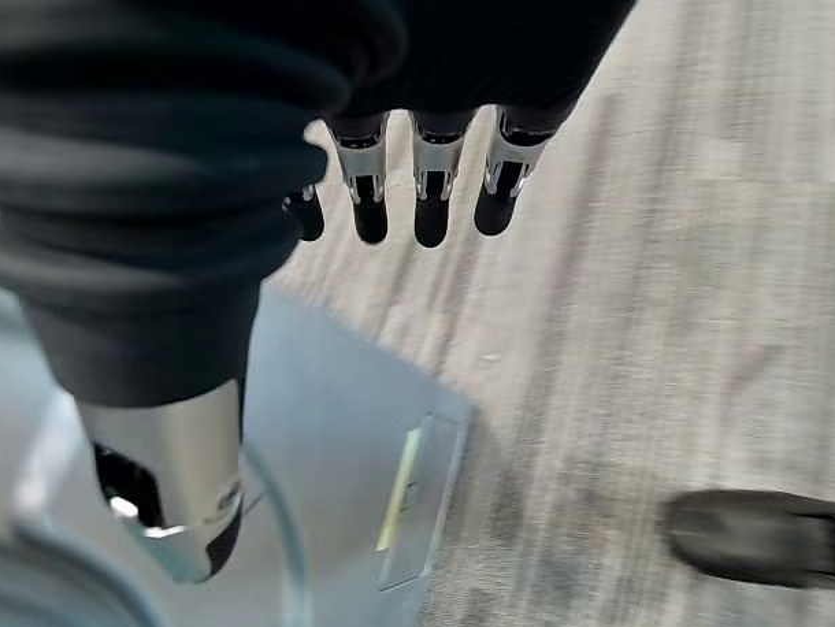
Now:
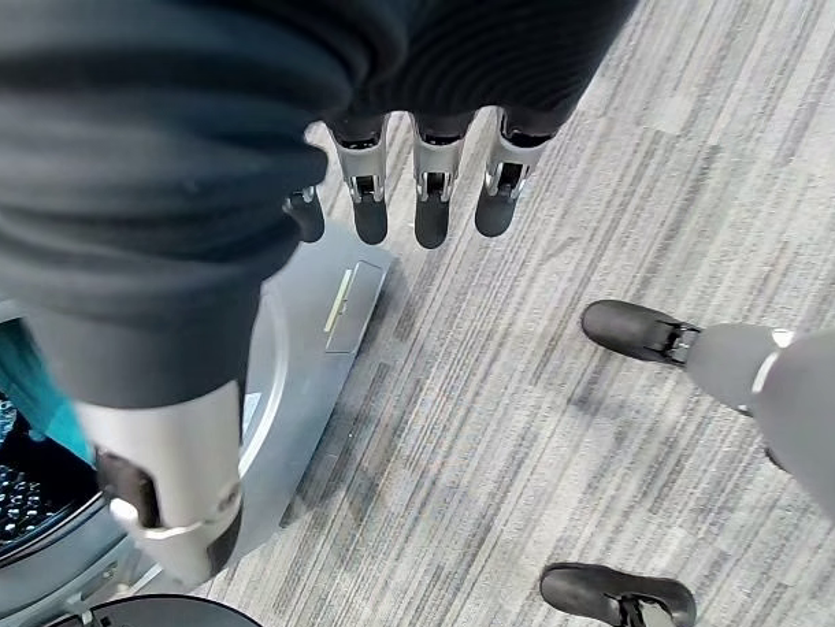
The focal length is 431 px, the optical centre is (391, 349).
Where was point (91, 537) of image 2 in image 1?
out of view
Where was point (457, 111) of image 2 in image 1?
on the gripper
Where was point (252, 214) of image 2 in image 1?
on the gripper
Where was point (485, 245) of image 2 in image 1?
[618, 369]
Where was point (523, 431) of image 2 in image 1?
out of view
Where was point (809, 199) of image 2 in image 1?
out of view
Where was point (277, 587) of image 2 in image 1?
out of view
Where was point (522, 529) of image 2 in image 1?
out of view
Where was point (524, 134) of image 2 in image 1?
on the gripper
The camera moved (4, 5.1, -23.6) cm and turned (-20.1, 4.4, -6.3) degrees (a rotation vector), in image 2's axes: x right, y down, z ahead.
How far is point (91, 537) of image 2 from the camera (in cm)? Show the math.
In image 1: out of view, so can't triangulate
Depth ≈ 39.9 cm
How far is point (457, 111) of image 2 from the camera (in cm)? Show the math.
In image 1: it moves with the camera, so can't triangulate
Depth ≈ 8.2 cm
